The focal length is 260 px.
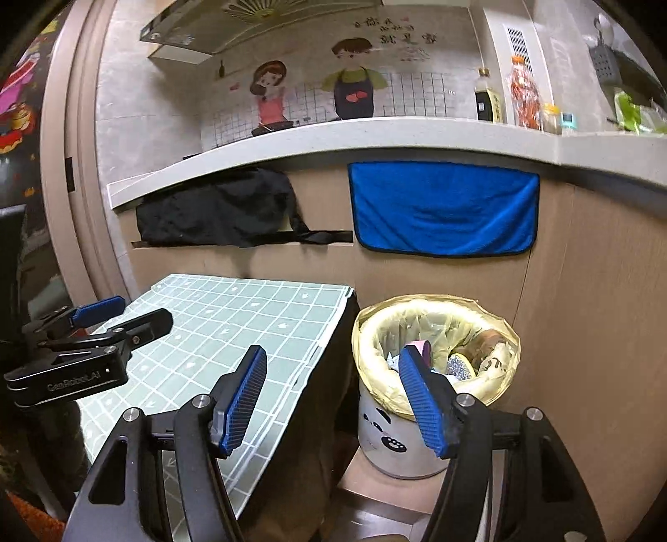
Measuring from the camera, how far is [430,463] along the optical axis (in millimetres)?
342

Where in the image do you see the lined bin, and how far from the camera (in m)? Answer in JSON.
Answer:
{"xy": [434, 334], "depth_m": 0.440}

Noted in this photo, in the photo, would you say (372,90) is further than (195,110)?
No

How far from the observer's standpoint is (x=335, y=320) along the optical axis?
444mm

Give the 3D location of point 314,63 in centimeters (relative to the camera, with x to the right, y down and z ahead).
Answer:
(-7.6, -92.7, 78.9)

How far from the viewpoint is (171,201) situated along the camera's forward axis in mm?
600

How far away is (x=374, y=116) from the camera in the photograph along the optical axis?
845 millimetres

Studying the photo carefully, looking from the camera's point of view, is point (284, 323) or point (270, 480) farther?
point (284, 323)

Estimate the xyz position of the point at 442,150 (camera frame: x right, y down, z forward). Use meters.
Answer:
(0.191, -0.229, 0.372)

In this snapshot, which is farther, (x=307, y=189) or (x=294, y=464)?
(x=307, y=189)

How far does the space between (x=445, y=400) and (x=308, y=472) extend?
32.4 cm

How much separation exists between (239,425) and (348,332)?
42.3 centimetres

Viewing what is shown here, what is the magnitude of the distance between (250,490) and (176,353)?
0.950ft

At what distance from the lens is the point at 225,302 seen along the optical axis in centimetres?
53.7

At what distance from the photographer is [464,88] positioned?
67.0 cm

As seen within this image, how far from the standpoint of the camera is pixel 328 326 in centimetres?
43.2

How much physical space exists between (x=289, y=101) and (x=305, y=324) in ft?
3.230

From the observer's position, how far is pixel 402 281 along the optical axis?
506 millimetres
